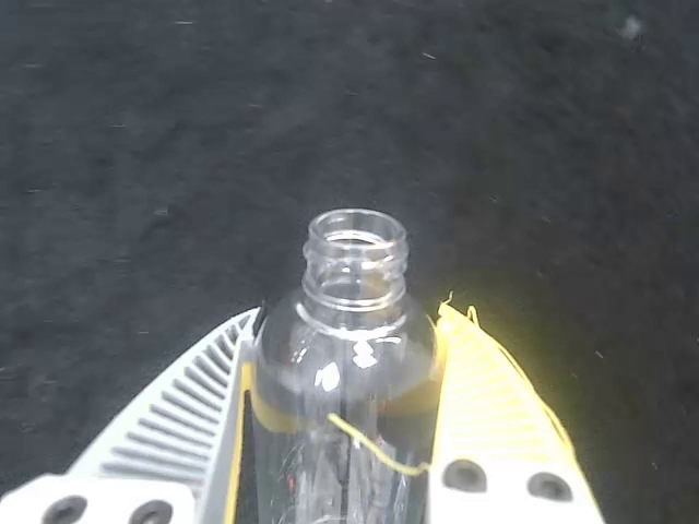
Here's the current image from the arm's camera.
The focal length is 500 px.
Q1. Find the real distance, not the image one, between pixel (153, 335) and pixel (601, 391). (Unit: cm) Round it. Return JSON.
A1. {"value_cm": 17}

Q2. In this picture, how far from the camera is pixel (464, 157)? (Unit: cm) Round it. Return JSON.
A2. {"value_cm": 19}

Q3. What's the depth of pixel (567, 137) in this frame? (Unit: cm) Round it. Return JSON.
A3. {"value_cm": 20}

